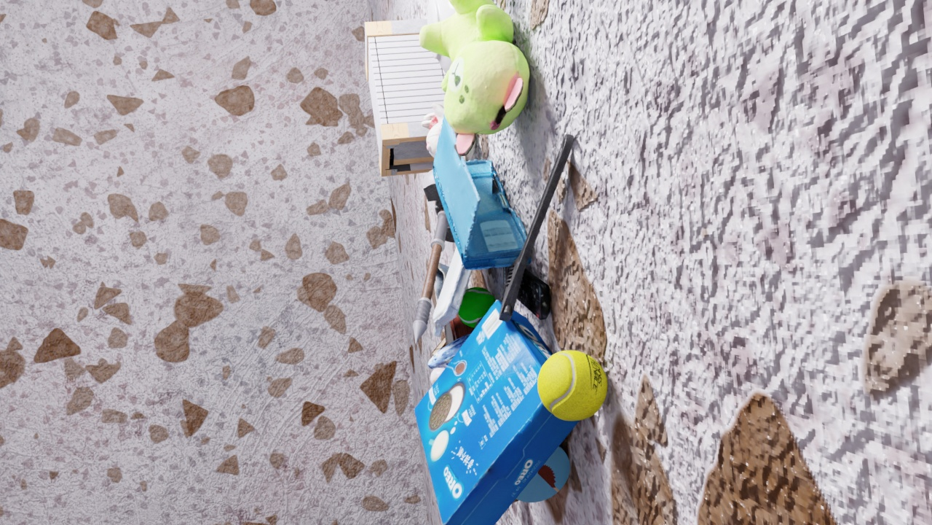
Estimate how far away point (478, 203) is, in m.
0.836
